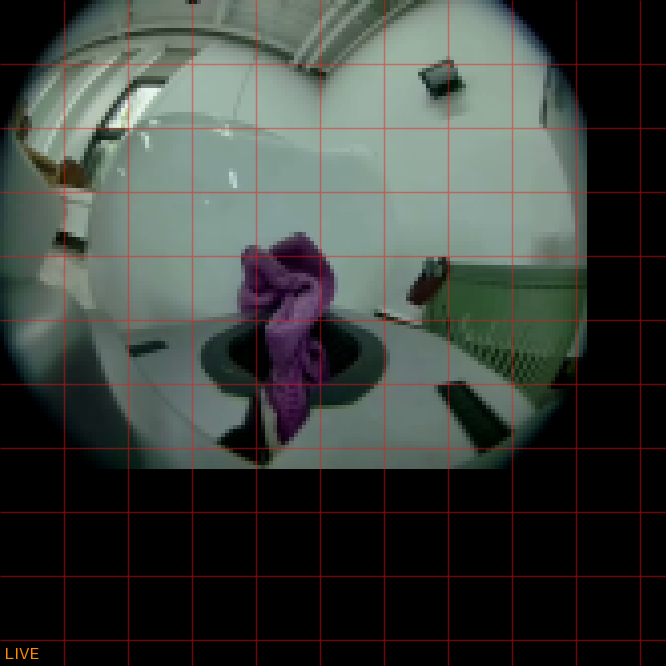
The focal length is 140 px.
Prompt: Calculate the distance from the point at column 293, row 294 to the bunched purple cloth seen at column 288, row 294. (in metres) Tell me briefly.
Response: 0.004 m or so.

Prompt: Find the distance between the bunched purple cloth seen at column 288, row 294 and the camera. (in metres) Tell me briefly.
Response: 0.091 m, roughly.

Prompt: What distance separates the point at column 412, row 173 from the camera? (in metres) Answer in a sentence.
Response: That's 0.433 m.

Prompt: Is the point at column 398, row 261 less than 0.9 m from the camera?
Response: Yes

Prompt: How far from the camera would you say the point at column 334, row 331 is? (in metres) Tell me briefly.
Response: 0.068 m, roughly.

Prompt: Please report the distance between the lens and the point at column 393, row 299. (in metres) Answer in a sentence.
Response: Its depth is about 0.426 m.

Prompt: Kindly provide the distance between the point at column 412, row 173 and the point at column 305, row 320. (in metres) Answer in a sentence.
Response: It's about 0.656 m.

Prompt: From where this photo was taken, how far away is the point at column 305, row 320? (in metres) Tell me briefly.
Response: Close to 0.072 m.

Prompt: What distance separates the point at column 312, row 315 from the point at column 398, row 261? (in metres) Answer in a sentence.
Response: It's about 0.536 m.

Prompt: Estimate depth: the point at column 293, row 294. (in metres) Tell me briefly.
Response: Roughly 0.090 m.

